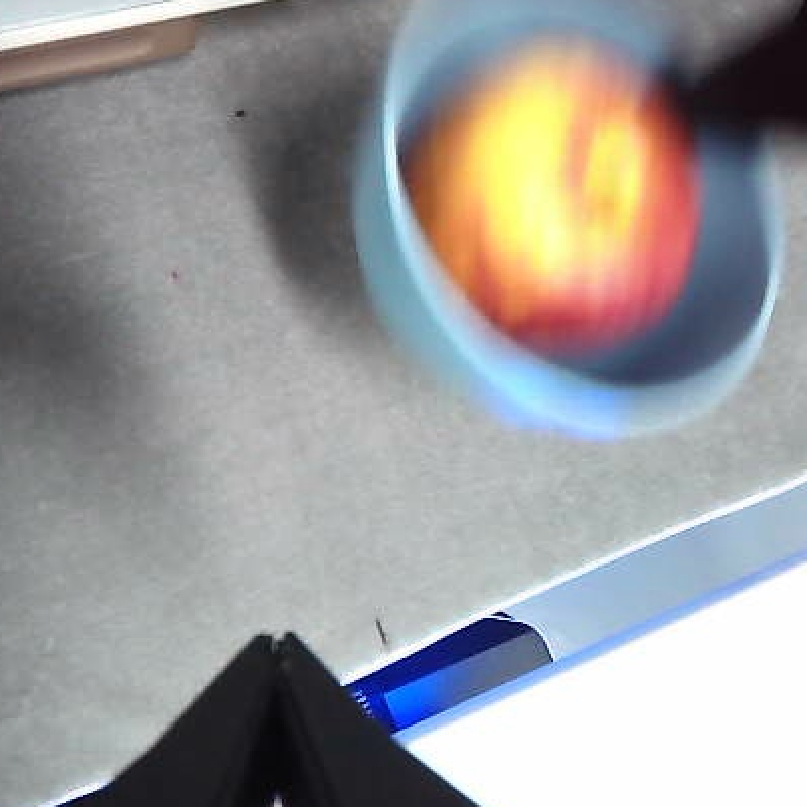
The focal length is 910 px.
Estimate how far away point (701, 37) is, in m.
0.388
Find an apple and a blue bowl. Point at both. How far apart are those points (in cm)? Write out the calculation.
Apple: at (552, 184), depth ≈ 25.6 cm
Blue bowl: at (677, 371), depth ≈ 27.1 cm
Offset across the image ≈ 6.5 cm
Depth offset = 27.1 - 25.6 = 1.5 cm
Straight-line distance = sqrt(offset across the image^2 + depth offset^2) = sqrt(6.5^2 + 1.5^2) = 6.7 cm
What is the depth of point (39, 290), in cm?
30.1
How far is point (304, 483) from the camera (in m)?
0.310
